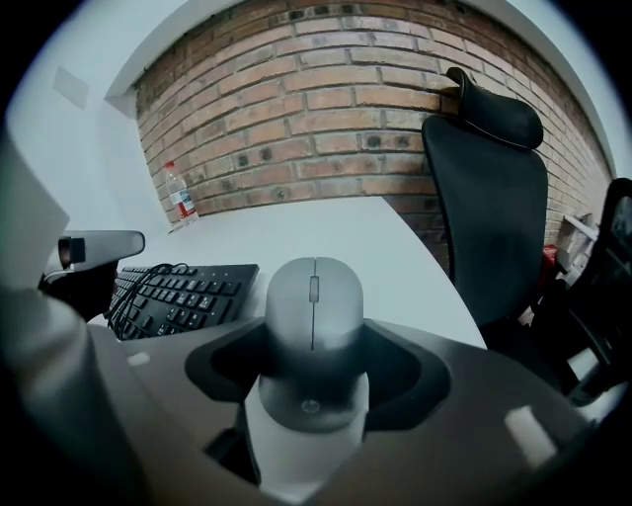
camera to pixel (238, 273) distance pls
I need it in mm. about 146 millimeters
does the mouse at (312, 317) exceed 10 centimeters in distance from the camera no
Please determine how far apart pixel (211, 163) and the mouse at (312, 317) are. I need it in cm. about 54.7 centimeters
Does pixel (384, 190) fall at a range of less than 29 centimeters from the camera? no
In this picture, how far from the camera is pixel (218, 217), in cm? about 43.0 centimeters
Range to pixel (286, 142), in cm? about 33.9 centimeters
